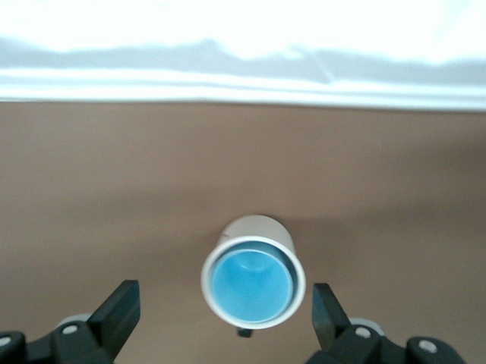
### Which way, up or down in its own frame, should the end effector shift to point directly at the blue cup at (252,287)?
Move the gripper down.

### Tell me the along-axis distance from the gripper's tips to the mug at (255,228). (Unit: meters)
Something like 0.116 meters.

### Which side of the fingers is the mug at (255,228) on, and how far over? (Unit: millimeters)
Probably 20 millimeters right.

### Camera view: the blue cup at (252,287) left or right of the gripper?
I'm going with right.

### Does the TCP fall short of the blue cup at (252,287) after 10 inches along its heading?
no

